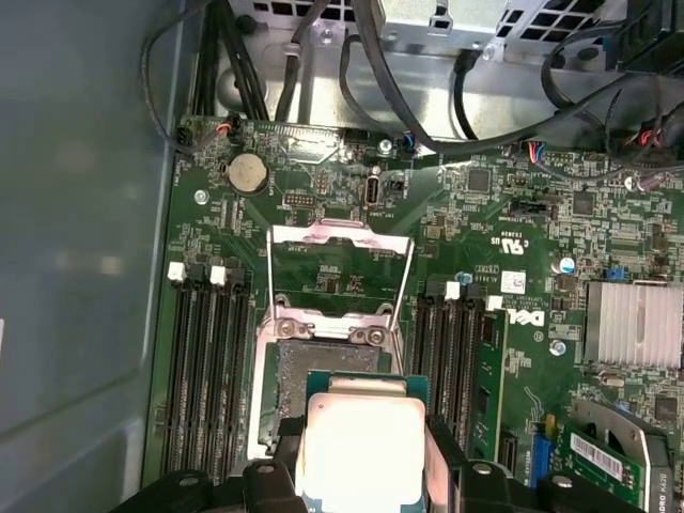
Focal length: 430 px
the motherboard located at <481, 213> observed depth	8.9 in
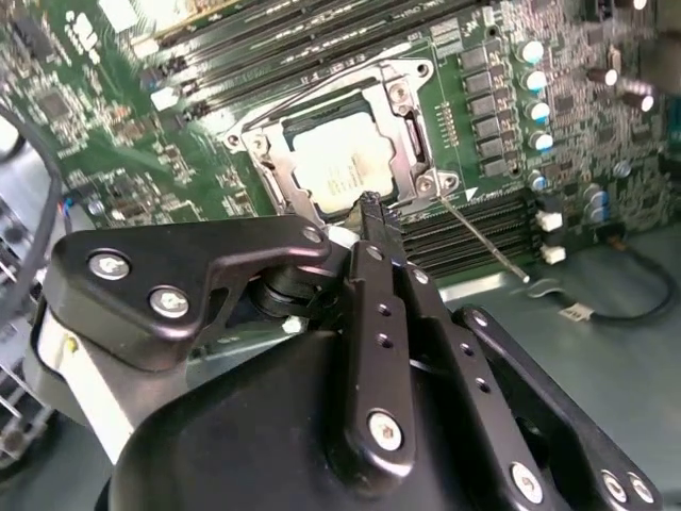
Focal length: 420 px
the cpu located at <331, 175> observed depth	8.0 in
